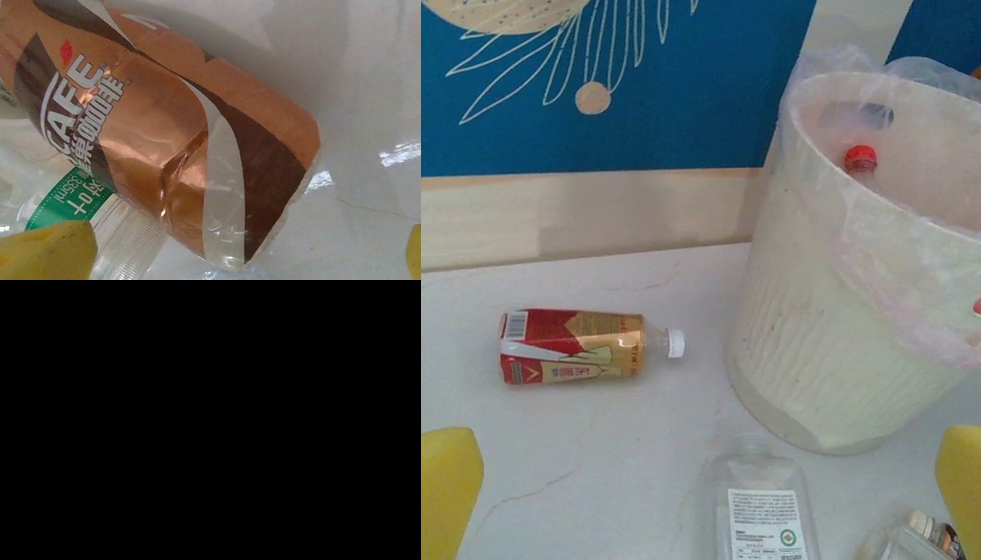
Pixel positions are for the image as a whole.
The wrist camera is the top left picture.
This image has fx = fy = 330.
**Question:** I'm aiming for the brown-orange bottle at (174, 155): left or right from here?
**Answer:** left

